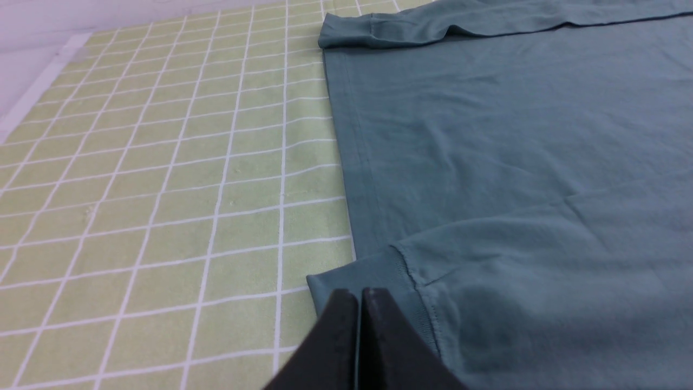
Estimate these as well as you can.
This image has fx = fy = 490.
Point 175,366 sits 0.259 m from the camera.
The distance between the lens and point 240,167 is 0.395 m.
The direct distance between point 175,366 and point 240,167 works out to 0.178 m.
From the viewpoint of this photo, point 543,333 is 0.246 m away.
Of point 367,226 and point 47,199, the one in front from the camera's view is point 367,226.
